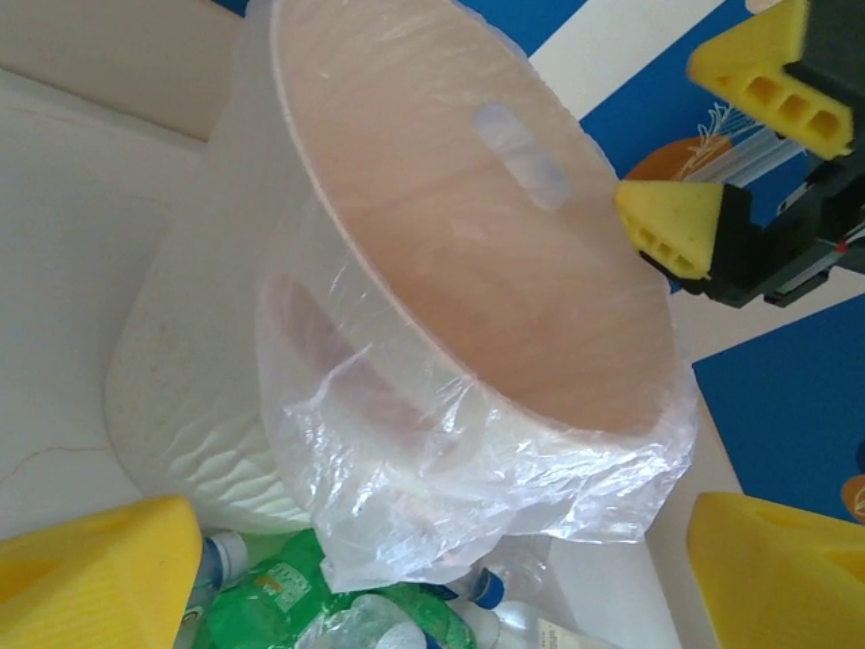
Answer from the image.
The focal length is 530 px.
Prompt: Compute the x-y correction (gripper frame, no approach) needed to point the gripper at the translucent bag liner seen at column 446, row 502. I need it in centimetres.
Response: right: 0.3 centimeters, then down: 7.5 centimeters

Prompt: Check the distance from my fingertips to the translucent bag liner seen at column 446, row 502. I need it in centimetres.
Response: 11.1 centimeters

